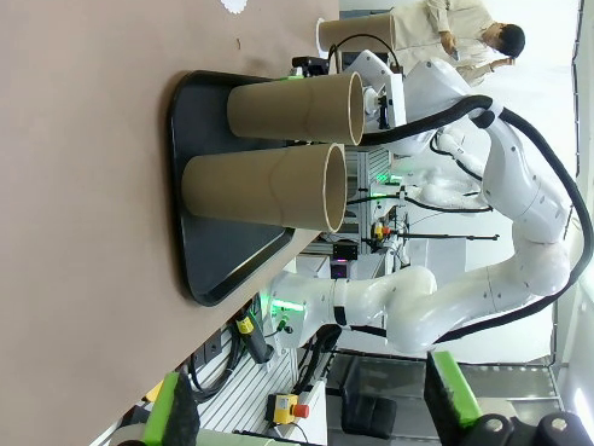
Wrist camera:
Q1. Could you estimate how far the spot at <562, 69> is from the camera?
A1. 2751 millimeters.

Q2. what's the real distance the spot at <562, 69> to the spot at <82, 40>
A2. 3428 millimeters.

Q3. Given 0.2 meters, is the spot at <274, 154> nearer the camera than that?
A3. No.

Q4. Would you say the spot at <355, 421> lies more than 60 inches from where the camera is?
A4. Yes.

